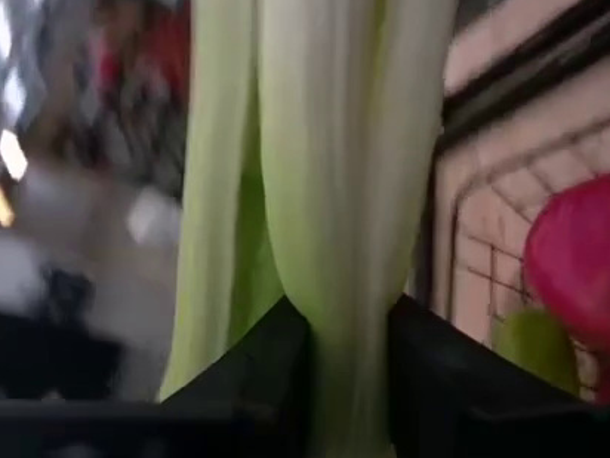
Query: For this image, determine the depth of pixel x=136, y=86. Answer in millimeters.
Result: 4235
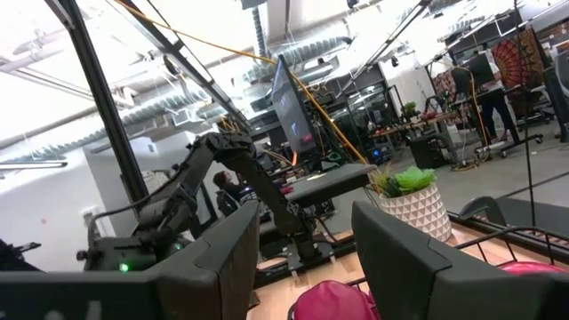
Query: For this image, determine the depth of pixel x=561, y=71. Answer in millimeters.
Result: 3525
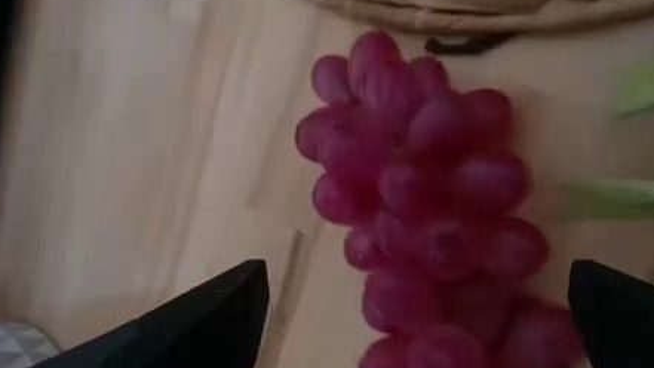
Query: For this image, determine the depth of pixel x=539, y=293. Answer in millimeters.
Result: 144
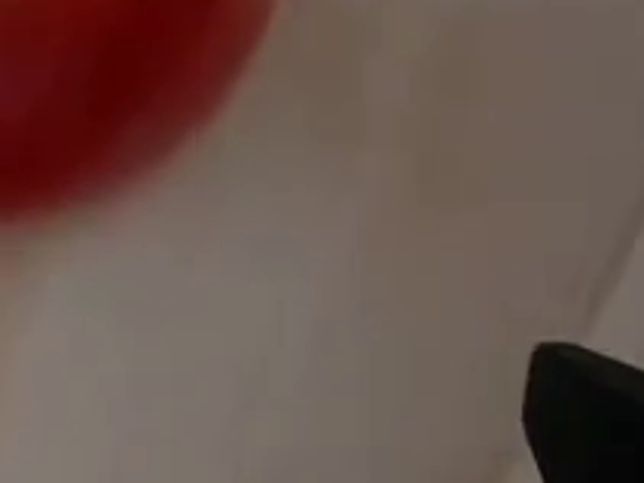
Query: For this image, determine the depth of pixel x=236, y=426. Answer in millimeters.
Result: 182
